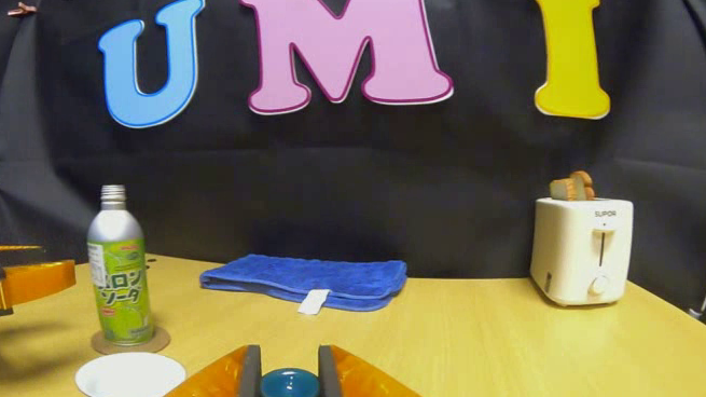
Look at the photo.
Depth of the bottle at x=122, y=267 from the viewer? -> 316 millimeters.
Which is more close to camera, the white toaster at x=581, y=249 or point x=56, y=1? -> The white toaster at x=581, y=249.
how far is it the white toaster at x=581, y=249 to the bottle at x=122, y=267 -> 567 millimeters.
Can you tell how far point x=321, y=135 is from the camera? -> 641 millimeters.
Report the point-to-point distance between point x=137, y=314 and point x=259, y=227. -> 410 millimeters.
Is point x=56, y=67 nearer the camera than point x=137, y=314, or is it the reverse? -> Point x=137, y=314.
